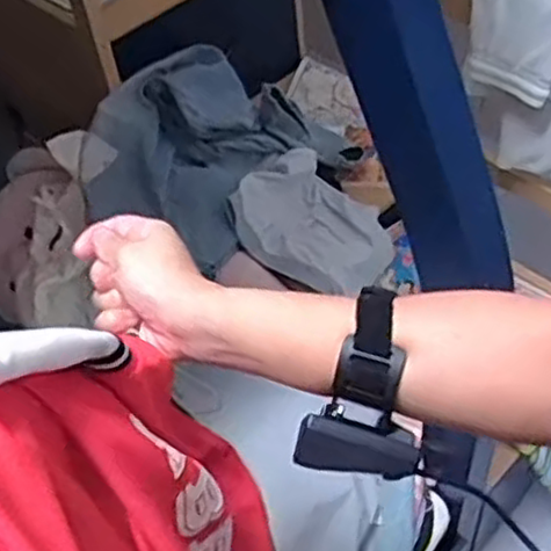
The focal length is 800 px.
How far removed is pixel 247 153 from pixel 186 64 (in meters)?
0.17

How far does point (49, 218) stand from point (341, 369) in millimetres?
838

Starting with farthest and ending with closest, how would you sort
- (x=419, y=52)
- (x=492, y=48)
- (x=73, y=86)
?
(x=73, y=86), (x=492, y=48), (x=419, y=52)

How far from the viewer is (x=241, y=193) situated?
3.904 feet

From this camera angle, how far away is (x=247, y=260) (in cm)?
119.5

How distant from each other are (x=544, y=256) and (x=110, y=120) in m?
1.17

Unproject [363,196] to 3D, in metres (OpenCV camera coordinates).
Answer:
(0.147, -0.131, 1.332)

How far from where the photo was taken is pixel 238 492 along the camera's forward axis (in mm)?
590

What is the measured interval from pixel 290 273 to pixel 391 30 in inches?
21.26

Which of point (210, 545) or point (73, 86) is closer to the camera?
point (210, 545)

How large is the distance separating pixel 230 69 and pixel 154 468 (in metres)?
0.94

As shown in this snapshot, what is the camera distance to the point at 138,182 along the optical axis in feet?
3.95

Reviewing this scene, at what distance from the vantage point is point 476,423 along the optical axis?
43.5 centimetres

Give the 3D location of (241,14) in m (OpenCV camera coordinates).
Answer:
(-0.058, -0.451, 1.393)

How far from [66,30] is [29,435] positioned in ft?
3.26

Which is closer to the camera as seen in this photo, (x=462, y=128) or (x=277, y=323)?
(x=277, y=323)

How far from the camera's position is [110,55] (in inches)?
48.09

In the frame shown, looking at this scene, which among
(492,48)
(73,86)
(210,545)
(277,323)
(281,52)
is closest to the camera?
(277,323)

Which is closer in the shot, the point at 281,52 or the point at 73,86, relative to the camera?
the point at 73,86

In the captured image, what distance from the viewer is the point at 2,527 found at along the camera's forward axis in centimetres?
31.8

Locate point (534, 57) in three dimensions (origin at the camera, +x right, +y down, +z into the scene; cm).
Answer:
(35.4, -29.8, 110.0)

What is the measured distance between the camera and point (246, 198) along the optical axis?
3.914 ft

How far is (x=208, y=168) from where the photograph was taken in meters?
1.26
